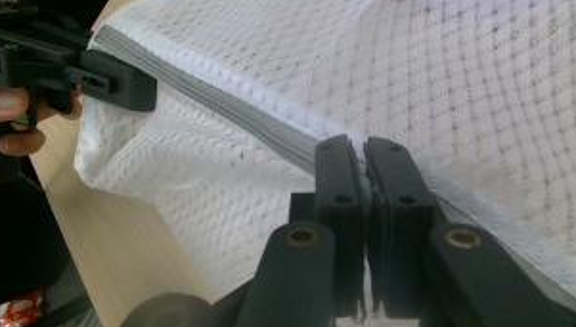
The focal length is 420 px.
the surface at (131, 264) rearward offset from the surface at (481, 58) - 116 millimetres.
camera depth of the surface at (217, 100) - 161 millimetres.
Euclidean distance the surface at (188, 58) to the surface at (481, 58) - 117 millimetres.
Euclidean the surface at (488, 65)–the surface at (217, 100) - 106 millimetres.
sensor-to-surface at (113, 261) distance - 286 millimetres.
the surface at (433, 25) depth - 169 millimetres.
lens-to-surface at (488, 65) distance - 154 millimetres.
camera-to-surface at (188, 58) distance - 171 millimetres.
